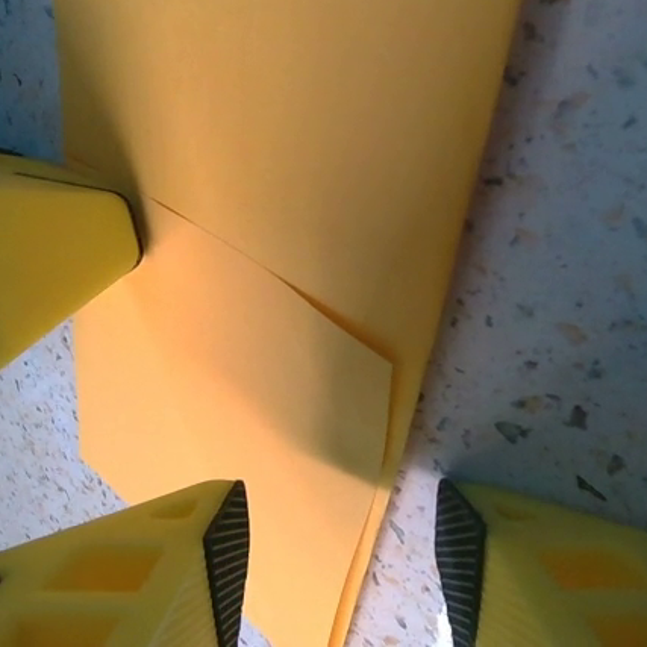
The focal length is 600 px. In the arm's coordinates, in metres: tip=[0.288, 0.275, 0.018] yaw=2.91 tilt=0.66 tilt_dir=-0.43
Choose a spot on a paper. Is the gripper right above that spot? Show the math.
Paper: pixel (284, 79)
Going straight down, the gripper lands at: (374, 483)
Offset right in the picture ≈ -0.015 m
Offset up in the picture ≈ 0.064 m
Picture right, in the arm's axes = (cos(yaw), sin(yaw)) = (cos(2.91), sin(2.91)) = (-0.973, 0.230)
Picture up, in the arm's axes = (-sin(yaw), cos(yaw)) = (-0.230, -0.973)
Move = offset right × picture right + offset up × picture up = -0.015 × (-0.973, 0.230) + 0.064 × (-0.230, -0.973) = (0.000, -0.066) m
New position = tip + move = (0.288, 0.275) + (0.000, -0.066) = (0.288, 0.209) m
Length of the move = √(0.000² + (-0.066)²) = 0.066 m
Lined up (within 0.02 m)? 0.066 ≥ 0.02, so no
